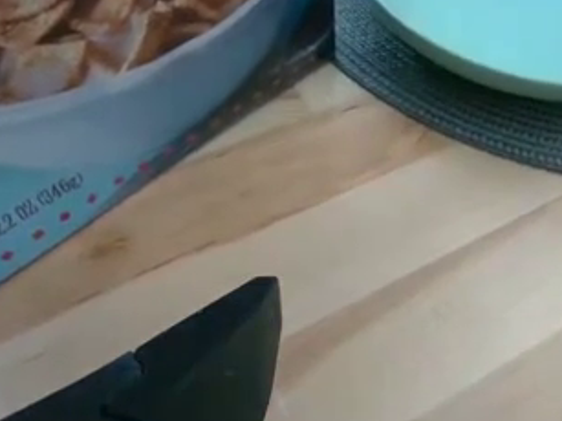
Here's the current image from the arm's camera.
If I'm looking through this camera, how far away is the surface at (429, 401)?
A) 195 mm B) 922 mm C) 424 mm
A)
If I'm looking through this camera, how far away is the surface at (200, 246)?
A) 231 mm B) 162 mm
A)
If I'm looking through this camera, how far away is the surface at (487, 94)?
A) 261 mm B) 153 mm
A)
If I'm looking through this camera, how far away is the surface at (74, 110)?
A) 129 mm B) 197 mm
B)
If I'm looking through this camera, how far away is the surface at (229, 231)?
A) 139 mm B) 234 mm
B)
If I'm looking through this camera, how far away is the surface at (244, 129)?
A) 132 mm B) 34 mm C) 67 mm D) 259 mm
D)
